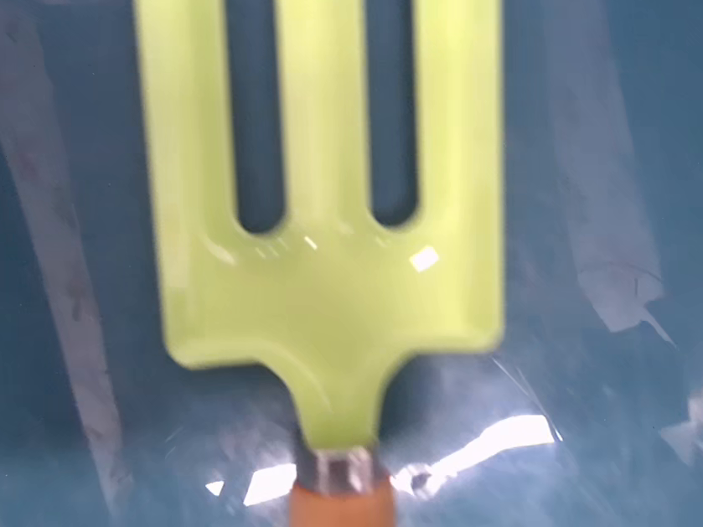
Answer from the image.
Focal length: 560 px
From where this photo was taken, how far away is the hand rake seen at <323, 289> (m)?
About 0.118 m.
Determine the distance from the hand rake seen at <323, 289> to the spot at pixel <343, 24>. Use m.
About 0.050 m.
How far do you reckon the spot at pixel <594, 504> is from the spot at pixel <65, 68> (m)?
About 0.149 m.
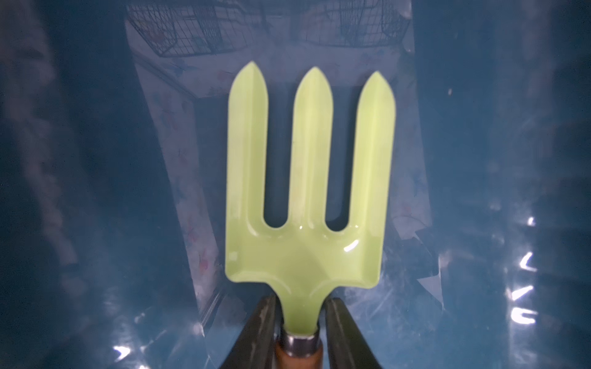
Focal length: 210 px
From where this photo was taken, how far away is the hand rake seen at <307, 192> (m)?
About 0.087 m.
Determine the distance from the spot at pixel <332, 112> to the hand rake seen at <307, 192>. Use m.
About 0.035 m.
How far do you reckon the spot at pixel <182, 144> is from the spot at pixel <139, 25> (m)?
About 0.047 m.
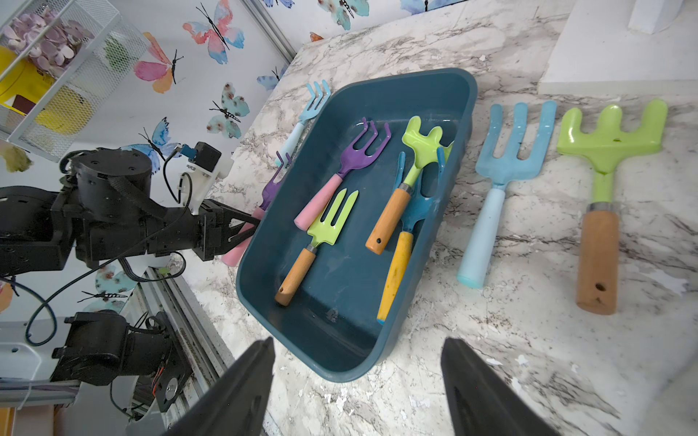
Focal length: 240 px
From where this photo was taken, how far away is the green rake seen at <418, 147> (m)?
About 0.316 m.
Determine the distance from the green rake seen at <418, 147> to the green fork seen at <331, 222>. Use m.
About 0.159 m.
How far do you reckon the spot at pixel <343, 131> is from the spot at pixel <60, 246> (m)?
About 0.368 m.
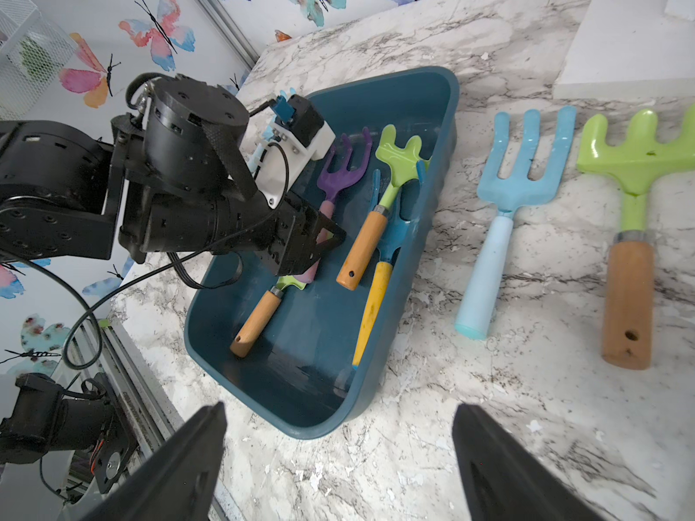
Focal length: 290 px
From where this photo was taken, how far away is the storage box seen at <295, 374> (m)?
About 0.314 m.
Determine the distance from the spot at pixel <623, 375> to the storage box seen at <295, 374>. Use m.
About 0.266 m.
How far do you reckon the spot at pixel <635, 288> is from the spot at pixel <343, 21> (m)?
About 0.632 m.
